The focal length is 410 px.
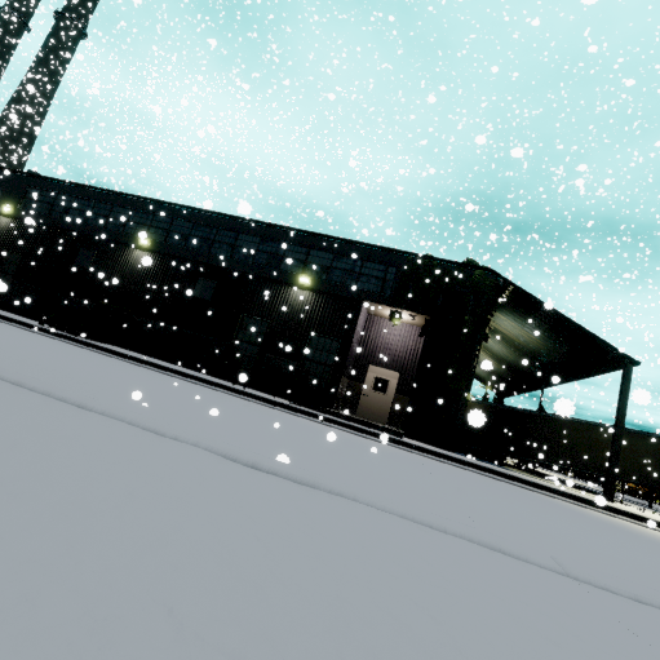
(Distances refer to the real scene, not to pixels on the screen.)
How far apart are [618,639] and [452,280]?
1721 centimetres

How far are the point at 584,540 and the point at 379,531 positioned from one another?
5579 mm

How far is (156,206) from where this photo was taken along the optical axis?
21.9 m

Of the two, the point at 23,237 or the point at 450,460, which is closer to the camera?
the point at 450,460

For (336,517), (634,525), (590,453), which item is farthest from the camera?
(590,453)

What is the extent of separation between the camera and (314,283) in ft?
63.4

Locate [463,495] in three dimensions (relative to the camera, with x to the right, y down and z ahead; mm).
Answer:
(2254, 2784, 7117)

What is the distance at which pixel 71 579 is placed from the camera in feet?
3.59

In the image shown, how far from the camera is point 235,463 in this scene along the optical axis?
3010mm

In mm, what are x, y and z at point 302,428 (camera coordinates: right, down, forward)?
(-679, 2450, 10531)

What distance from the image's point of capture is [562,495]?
13191 millimetres

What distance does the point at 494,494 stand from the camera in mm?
8815

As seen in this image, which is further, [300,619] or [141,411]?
[141,411]

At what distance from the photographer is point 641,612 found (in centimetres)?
237

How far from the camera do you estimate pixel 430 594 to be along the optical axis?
5.56ft

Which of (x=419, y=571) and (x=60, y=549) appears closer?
(x=60, y=549)

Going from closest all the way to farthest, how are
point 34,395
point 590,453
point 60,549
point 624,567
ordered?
point 60,549 < point 34,395 < point 624,567 < point 590,453

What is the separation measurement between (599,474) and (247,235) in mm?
22758

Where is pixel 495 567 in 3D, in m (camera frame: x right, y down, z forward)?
(0.92, 1.31, 2.35)

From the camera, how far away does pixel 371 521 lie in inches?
98.9

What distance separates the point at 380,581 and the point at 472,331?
1664cm

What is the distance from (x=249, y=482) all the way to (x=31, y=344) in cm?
1096

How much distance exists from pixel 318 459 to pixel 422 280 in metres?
13.5
